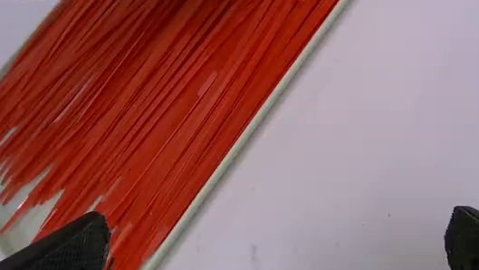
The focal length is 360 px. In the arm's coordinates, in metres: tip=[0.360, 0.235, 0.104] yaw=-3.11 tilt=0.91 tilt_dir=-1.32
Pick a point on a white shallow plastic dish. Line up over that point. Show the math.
White shallow plastic dish: at (23, 233)
Where the gripper would land: (343, 245)
Gap right in the picture ≈ -0.253 m
Gap up in the picture ≈ 0.012 m
Picture right, in the arm's axes = (cos(yaw), sin(yaw)) = (cos(-3.11), sin(-3.11)) = (-1.000, -0.032)
Picture up, in the arm's axes = (-sin(yaw), cos(yaw)) = (0.032, -1.000)
Move = gap right · picture right + gap up · picture up = -0.253 · (-1.000, -0.032) + 0.012 · (0.032, -1.000) = (0.253, -0.004) m
Goal = tip + move = (0.360, 0.235) + (0.253, -0.004) = (0.613, 0.231) m
Distance to move = √(0.253² + (-0.004)²) = 0.253 m
Lined up to begin with (within 0.02 m)? 0.253 ≥ 0.02, so no
